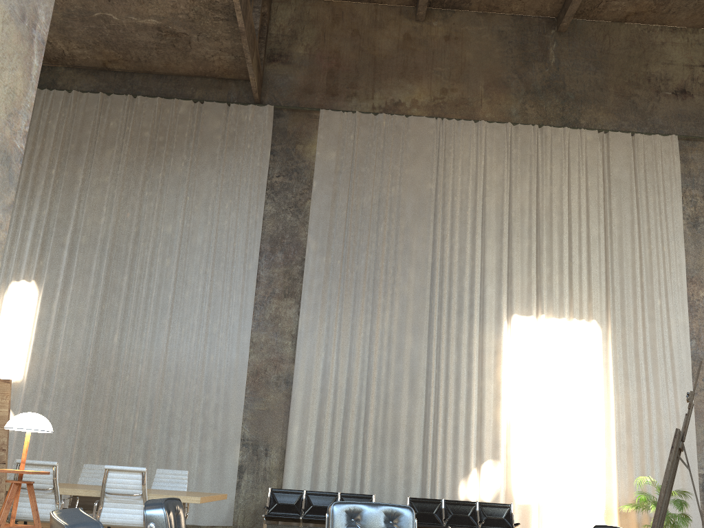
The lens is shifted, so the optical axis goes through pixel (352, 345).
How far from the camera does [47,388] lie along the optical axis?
11.4 meters

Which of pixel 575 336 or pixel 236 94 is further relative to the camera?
pixel 236 94

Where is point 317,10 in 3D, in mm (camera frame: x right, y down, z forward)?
(-779, -7519, 13558)

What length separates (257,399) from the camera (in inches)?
457

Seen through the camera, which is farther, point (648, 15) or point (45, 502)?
point (648, 15)

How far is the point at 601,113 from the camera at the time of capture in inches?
519

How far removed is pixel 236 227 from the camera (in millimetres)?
12210

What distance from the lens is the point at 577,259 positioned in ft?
40.2

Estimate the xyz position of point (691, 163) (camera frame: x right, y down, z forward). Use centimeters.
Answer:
(730, -392, 1298)

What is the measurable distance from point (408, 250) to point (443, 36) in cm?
526

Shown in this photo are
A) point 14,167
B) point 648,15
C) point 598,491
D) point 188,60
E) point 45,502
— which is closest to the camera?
point 14,167

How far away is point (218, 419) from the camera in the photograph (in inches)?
447

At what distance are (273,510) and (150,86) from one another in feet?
30.6

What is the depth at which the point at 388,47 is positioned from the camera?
13.4 meters

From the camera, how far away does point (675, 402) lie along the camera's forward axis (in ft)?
38.3

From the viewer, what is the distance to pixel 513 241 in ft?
40.2

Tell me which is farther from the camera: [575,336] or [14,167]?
[575,336]

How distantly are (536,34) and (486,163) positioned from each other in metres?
3.57

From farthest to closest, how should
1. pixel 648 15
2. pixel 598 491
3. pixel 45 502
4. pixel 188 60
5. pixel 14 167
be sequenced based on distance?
pixel 648 15 > pixel 188 60 > pixel 598 491 > pixel 45 502 > pixel 14 167

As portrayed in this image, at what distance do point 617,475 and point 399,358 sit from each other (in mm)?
4587

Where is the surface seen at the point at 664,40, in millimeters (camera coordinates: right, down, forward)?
(7052, -6894, 13635)

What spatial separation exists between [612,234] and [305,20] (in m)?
8.17

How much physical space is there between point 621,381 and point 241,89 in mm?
9946
